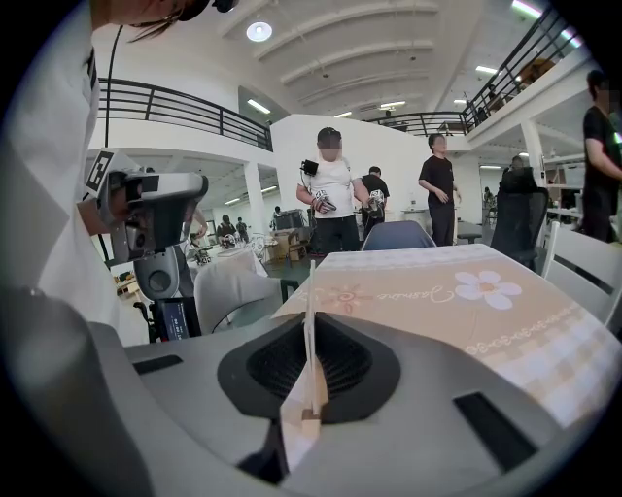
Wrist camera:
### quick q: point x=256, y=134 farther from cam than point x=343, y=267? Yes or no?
Yes

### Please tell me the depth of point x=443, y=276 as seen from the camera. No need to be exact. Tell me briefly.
1 foot from the camera.

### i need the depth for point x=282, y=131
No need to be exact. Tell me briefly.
It's about 11 feet away.

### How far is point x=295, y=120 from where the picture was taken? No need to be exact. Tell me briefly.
I'd say 10 feet.

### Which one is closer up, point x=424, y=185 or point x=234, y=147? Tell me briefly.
Point x=424, y=185 is nearer.

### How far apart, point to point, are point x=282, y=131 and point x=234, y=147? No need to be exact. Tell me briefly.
Roughly 5 feet.

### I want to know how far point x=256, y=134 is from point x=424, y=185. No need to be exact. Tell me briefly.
Roughly 14 feet in a straight line.

